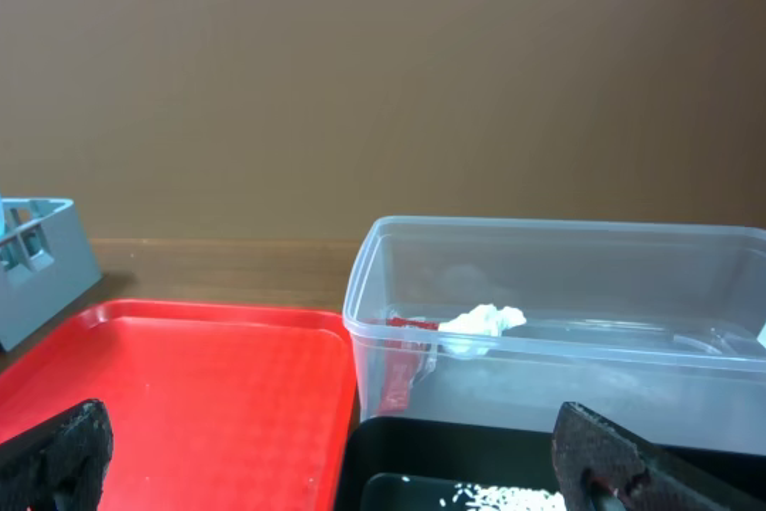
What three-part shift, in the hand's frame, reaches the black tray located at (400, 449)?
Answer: Right: 4.3 cm, down: 16.3 cm and forward: 14.3 cm.
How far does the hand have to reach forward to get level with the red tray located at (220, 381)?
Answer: 23.7 cm.
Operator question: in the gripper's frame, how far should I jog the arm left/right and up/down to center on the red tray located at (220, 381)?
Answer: Left: 9.6 cm and down: 18.8 cm.
